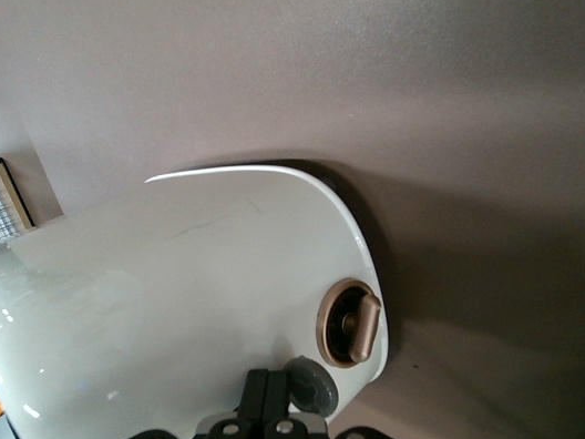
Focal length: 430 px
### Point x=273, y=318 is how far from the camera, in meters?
0.165 m

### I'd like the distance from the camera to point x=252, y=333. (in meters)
0.159 m

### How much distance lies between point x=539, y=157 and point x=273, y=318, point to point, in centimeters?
11.2 cm

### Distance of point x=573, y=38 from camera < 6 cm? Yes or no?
no

